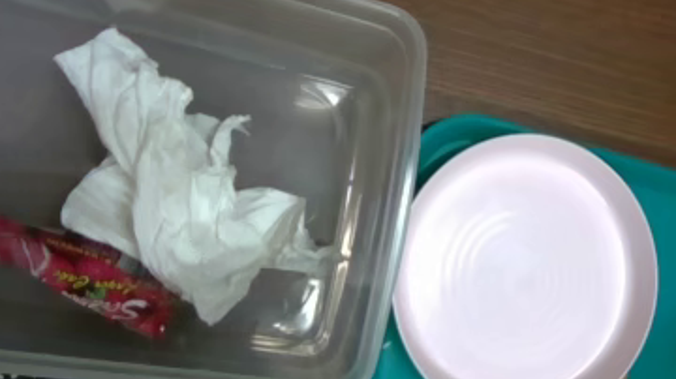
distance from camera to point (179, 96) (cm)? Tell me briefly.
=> The camera sees point (179, 96) at a depth of 33.7cm.
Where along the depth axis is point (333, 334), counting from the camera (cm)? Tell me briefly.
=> In camera coordinates, point (333, 334) has a depth of 37.0cm.
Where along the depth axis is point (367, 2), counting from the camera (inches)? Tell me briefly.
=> In camera coordinates, point (367, 2) has a depth of 11.4in.
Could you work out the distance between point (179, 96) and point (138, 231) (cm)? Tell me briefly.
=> The direct distance between point (179, 96) and point (138, 231) works out to 7.5cm.
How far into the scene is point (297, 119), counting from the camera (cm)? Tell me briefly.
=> Point (297, 119) is at a depth of 38.3cm.
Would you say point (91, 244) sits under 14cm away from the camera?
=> no
